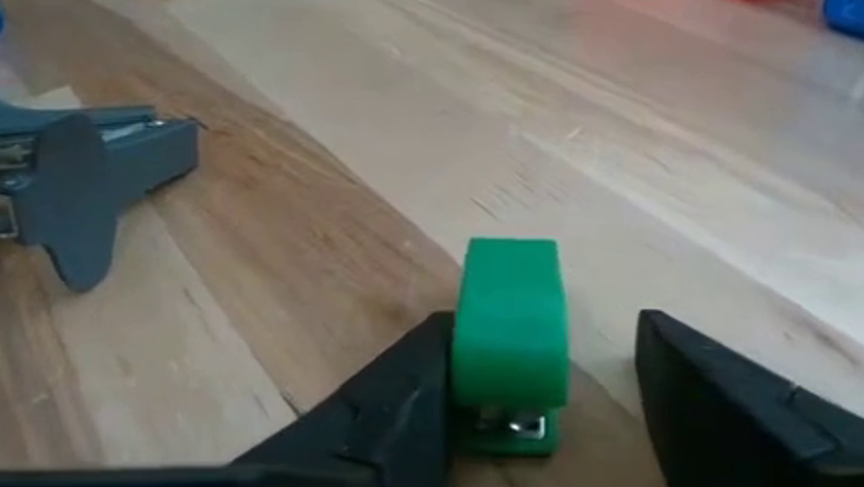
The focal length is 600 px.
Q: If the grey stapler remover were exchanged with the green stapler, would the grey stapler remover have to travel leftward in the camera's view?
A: No.
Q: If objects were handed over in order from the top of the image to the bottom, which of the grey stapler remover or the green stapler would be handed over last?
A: The green stapler.
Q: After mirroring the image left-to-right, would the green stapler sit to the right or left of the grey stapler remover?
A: Left.
